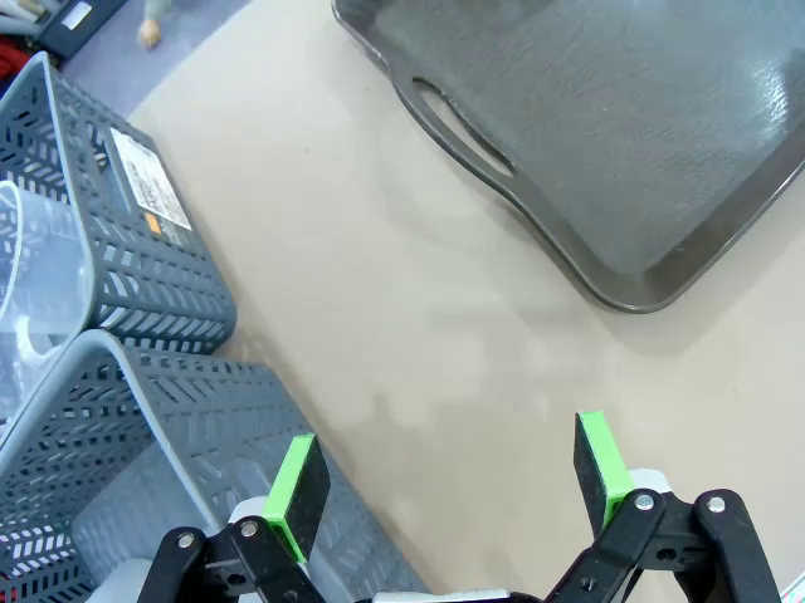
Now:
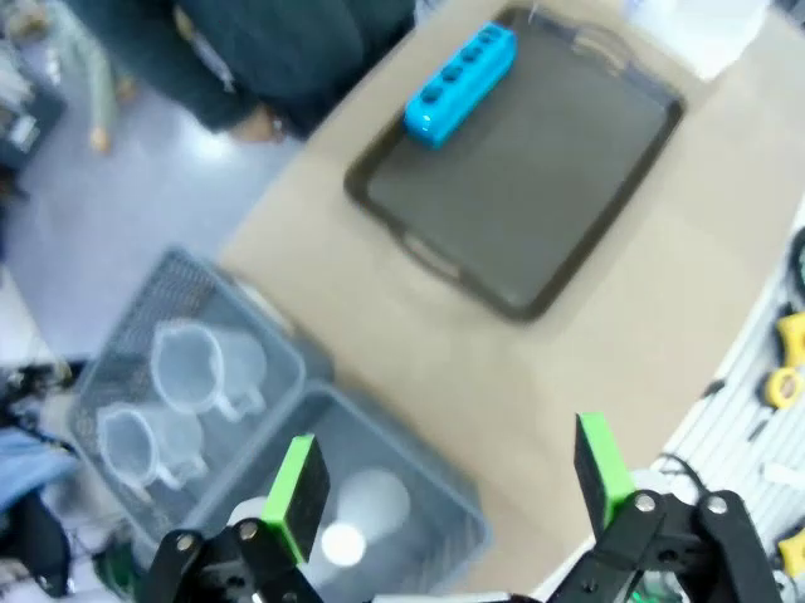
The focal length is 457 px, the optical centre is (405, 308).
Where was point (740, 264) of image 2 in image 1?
out of view
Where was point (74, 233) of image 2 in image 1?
hidden
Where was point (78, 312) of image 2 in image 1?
hidden
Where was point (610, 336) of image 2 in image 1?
[768, 376]
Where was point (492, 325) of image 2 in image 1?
[555, 300]
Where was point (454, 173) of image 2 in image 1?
[533, 16]
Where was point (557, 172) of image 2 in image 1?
[714, 58]
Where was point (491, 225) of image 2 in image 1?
[588, 108]
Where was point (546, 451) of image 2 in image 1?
hidden
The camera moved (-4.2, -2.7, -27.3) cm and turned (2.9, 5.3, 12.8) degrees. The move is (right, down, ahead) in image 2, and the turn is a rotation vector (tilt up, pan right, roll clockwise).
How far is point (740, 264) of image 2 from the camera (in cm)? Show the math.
In image 1: out of view, so can't triangulate
Depth ≈ 47.1 cm
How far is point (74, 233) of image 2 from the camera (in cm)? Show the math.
In image 1: hidden, so can't triangulate
Depth ≈ 175.3 cm
